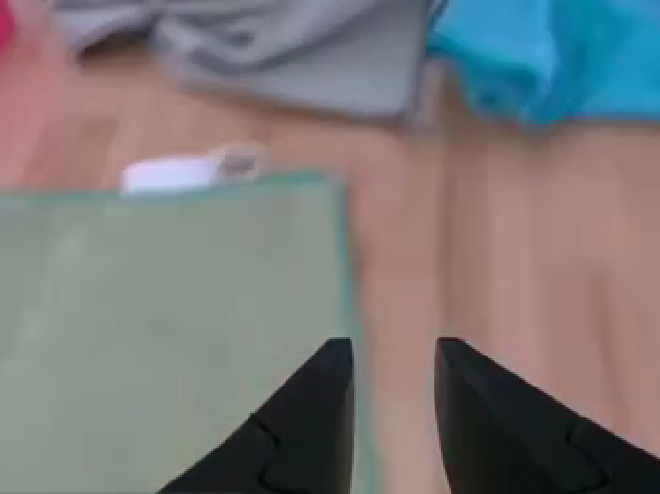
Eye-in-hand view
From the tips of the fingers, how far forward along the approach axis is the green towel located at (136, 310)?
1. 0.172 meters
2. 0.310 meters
1
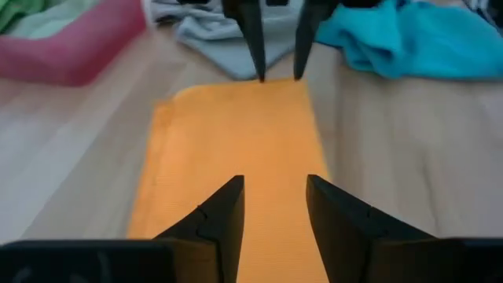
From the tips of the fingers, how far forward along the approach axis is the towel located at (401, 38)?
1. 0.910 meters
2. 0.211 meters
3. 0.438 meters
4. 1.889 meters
2
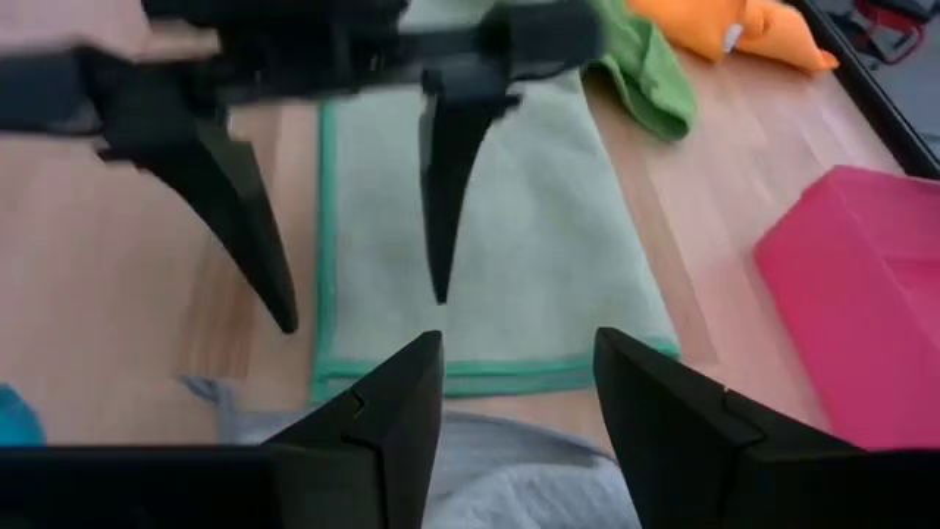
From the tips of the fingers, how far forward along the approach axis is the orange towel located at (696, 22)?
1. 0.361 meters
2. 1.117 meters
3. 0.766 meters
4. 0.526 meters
1
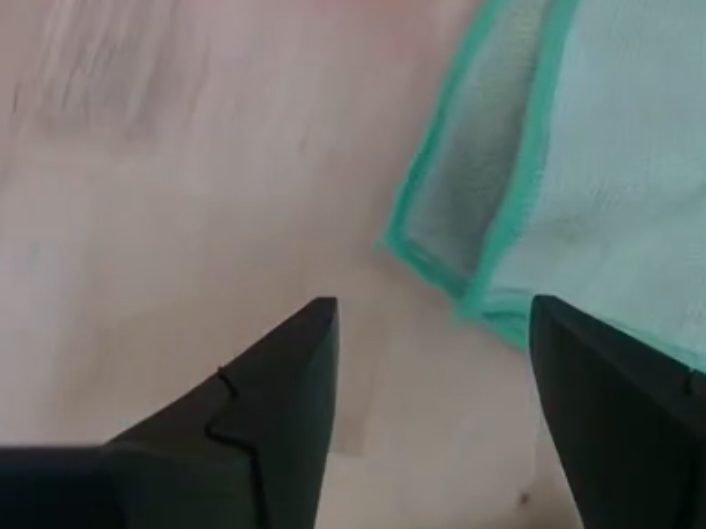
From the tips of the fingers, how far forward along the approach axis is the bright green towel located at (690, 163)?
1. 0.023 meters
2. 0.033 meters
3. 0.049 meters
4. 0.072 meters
4
